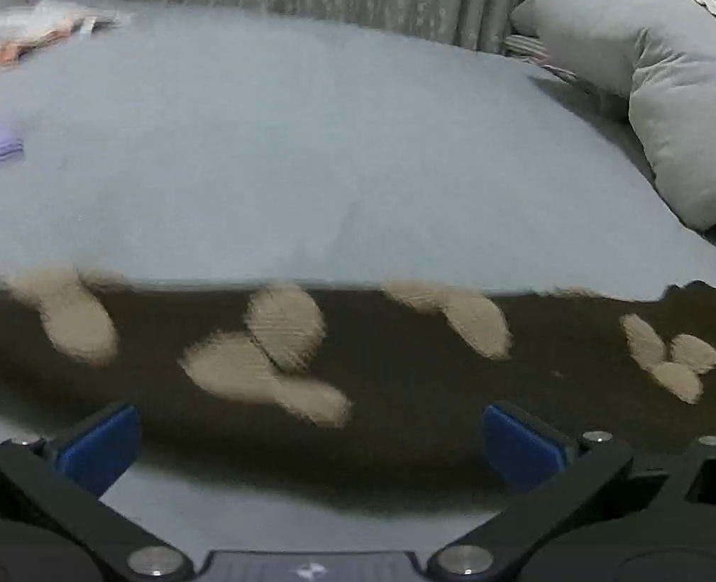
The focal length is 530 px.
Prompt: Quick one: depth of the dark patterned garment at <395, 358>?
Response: Relative to the camera, the dark patterned garment at <395, 358> sits at a depth of 27.4 cm.

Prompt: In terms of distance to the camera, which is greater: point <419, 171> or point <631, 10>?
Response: Of the two, point <419, 171> and point <631, 10>, the farther is point <631, 10>.

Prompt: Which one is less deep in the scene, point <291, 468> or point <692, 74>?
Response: Comparing point <291, 468> and point <692, 74>, the smaller distance from the camera belongs to point <291, 468>.

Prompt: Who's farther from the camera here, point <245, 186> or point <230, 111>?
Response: Between point <245, 186> and point <230, 111>, the more distant from the lens is point <230, 111>.

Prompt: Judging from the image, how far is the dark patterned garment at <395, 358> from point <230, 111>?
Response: In the real scene, the dark patterned garment at <395, 358> and point <230, 111> are separated by 42.5 cm, point to point.

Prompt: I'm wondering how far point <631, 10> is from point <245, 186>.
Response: distance from point <245, 186> to point <631, 10> is roughly 70.7 cm

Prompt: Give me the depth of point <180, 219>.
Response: Point <180, 219> sits 37.7 cm from the camera.

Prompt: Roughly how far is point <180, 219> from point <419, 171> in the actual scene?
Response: Going straight from point <180, 219> to point <419, 171> covers 25.5 cm.

